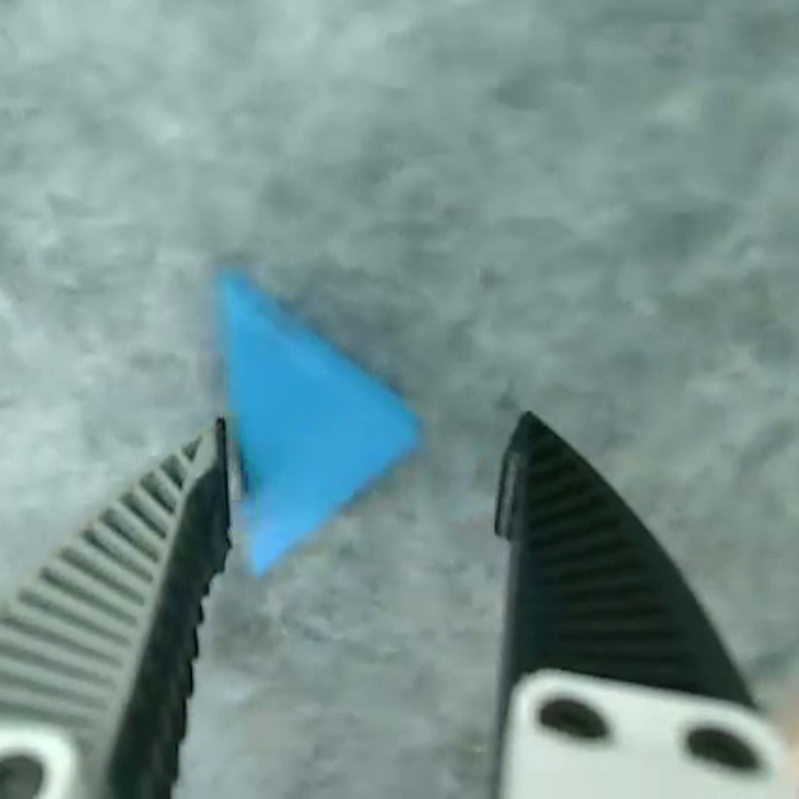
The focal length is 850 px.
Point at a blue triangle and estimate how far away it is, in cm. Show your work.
Pixel: (322, 426)
Edge pixels: (236, 422), (400, 400)
Apparent size = sqrt((400 - 236)^2 + (422 - 400)^2) = 165 px
Physical size: about 2.2 cm
Depth = focal length * physical size / apparent size = 850 * 2.2 / 165 = 11.3 cm
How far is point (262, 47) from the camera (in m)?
0.10
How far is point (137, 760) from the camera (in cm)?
7.9
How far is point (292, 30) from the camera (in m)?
0.10
